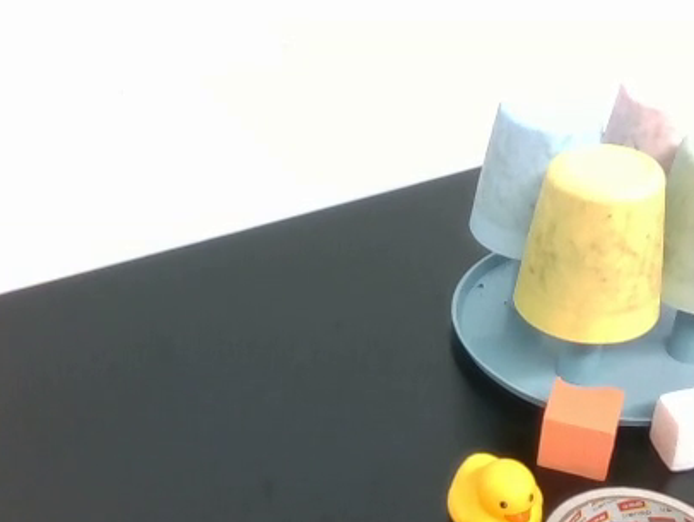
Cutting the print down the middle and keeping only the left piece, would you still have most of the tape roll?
no
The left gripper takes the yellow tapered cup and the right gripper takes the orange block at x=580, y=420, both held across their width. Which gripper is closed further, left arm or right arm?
right arm
